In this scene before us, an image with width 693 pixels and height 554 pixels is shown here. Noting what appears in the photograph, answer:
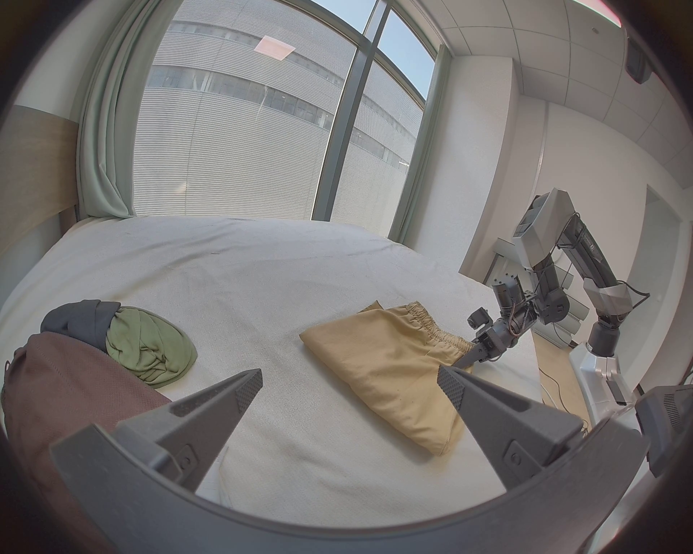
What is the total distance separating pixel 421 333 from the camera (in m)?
0.33

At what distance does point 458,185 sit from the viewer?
5.444 ft

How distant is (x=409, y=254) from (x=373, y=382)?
103.0 cm

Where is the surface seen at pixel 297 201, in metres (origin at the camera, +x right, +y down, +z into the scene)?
(-0.383, -0.603, 1.386)

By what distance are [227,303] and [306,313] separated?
154 mm

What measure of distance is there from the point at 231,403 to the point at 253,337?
9.07 inches

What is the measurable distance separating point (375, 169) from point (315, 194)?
0.65m

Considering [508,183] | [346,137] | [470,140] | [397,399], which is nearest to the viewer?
[397,399]

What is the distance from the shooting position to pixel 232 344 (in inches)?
9.49

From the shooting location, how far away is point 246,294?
13.97 inches

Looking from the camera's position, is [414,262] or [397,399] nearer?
[397,399]

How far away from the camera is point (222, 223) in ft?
2.51

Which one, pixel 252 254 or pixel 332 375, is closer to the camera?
pixel 332 375

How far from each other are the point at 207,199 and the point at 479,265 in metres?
2.89

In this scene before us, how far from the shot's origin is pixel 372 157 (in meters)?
1.53

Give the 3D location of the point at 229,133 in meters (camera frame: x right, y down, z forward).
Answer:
(-0.705, -0.867, 0.834)

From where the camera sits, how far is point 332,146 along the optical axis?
1.28 metres

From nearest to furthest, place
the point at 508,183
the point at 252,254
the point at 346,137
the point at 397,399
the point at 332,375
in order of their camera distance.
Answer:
1. the point at 397,399
2. the point at 332,375
3. the point at 252,254
4. the point at 346,137
5. the point at 508,183

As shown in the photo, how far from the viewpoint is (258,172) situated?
1.09m

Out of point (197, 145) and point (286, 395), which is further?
point (197, 145)

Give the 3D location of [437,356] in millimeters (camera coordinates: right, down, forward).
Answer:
(159, 138, 291)

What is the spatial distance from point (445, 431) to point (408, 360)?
0.11m

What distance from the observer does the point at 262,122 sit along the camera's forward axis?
92.3 centimetres
